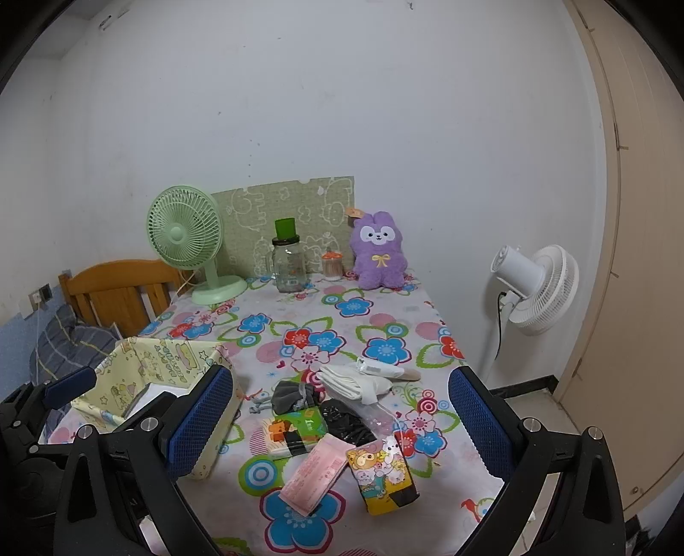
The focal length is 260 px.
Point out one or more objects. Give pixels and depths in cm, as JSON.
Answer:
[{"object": "yellow cartoon-print fabric box", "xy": [166, 363], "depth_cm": 32.0}, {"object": "white floor fan", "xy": [534, 288], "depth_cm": 59.8}, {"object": "purple plush bunny", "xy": [378, 252], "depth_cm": 65.0}, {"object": "pink packet", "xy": [314, 474], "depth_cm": 21.8}, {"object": "grey drawstring pouch", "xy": [295, 395], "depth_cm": 30.3}, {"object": "green desk fan", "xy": [188, 239], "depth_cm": 53.7}]

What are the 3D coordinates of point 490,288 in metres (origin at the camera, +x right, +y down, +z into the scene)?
(0.526, -0.016, 0.817)

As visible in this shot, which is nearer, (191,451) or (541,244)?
(191,451)

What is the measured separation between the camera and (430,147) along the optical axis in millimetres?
646

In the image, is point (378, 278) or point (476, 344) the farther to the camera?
point (476, 344)

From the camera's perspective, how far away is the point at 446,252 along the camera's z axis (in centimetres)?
77.1

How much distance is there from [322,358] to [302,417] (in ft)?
0.484

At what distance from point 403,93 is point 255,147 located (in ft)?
1.500

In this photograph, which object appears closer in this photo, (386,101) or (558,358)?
(386,101)

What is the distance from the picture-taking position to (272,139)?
0.646 meters

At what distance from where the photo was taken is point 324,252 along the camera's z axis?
2.572ft

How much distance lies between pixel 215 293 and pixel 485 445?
0.715 metres

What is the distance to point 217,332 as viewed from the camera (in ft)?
1.694

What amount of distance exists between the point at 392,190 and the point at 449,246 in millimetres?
250

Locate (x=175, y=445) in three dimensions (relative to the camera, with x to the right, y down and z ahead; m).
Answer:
(-0.051, 0.047, 0.059)

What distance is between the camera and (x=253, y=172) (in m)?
0.685

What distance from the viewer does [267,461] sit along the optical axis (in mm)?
250

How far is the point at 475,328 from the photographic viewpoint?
2.892ft
